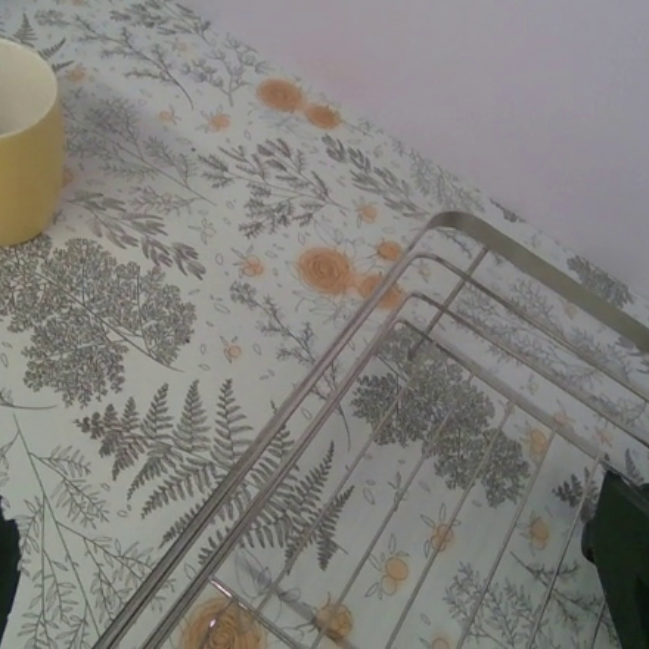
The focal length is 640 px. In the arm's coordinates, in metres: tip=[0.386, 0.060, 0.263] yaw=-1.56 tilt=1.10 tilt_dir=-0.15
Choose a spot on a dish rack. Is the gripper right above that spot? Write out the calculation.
Dish rack: at (491, 391)
Where the gripper would land: below the image
Gap right in the image ≈ 0.187 m
Gap up in the image ≈ 0.171 m
Image right, in the arm's axes = (cos(yaw), sin(yaw)) = (cos(-1.56), sin(-1.56)) = (0.011, -1.000)
Image up, in the arm's axes = (-sin(yaw), cos(yaw)) = (1.000, 0.011)
Move = gap right × image right + gap up × image up = 0.187 × (0.011, -1.000) + 0.171 × (1.000, 0.011) = (0.173, -0.185) m
Goal = tip + move = (0.386, 0.060) + (0.173, -0.185) = (0.559, -0.125) m
Length of the move = √(0.173² + (-0.185)²) = 0.253 m
Lined up (within 0.02 m)? 0.253 ≥ 0.02, so no
